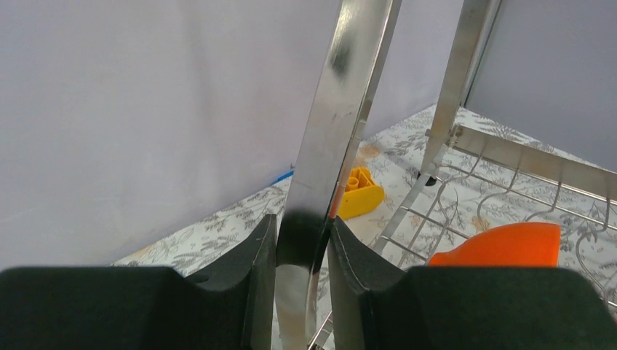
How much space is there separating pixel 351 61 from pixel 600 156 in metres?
0.538

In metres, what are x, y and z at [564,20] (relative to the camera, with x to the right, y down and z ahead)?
(0.346, -0.215, 0.421)

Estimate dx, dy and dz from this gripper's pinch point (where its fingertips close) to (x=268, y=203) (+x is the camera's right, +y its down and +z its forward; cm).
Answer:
(-4.5, 1.0, 20.6)

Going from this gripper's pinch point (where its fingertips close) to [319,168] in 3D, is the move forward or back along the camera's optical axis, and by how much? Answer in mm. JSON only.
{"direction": "back", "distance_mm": 36}

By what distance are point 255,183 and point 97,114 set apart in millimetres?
178

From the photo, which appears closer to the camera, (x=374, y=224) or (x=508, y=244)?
(x=508, y=244)

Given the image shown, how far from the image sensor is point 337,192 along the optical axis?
0.116 metres

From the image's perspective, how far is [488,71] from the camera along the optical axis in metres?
0.520

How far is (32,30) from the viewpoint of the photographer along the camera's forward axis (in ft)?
0.607

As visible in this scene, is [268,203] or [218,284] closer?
[218,284]

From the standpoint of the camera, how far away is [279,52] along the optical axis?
301 millimetres

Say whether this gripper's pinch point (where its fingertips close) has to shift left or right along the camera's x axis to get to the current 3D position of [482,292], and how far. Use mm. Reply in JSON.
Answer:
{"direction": "right", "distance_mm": 20}

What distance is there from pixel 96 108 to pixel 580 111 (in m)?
0.590

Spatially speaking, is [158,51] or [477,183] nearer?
[158,51]

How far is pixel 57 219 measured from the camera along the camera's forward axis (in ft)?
0.822

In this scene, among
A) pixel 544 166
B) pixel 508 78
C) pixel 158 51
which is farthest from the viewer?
pixel 508 78

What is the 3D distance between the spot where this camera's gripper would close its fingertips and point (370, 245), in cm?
18.0

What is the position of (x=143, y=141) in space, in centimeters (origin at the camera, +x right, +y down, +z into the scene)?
(-14.0, -3.1, 26.2)

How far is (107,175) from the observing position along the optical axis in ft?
0.845

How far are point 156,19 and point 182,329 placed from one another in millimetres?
243

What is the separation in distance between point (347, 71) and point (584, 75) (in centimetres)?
50.4

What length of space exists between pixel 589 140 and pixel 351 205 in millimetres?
397

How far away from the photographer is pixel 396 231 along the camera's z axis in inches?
12.75

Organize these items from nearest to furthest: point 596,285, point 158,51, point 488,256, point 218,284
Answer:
1. point 218,284
2. point 488,256
3. point 158,51
4. point 596,285

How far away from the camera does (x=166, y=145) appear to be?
277 millimetres

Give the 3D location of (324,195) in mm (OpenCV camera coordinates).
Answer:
(5, 6, 116)

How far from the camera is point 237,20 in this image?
259mm
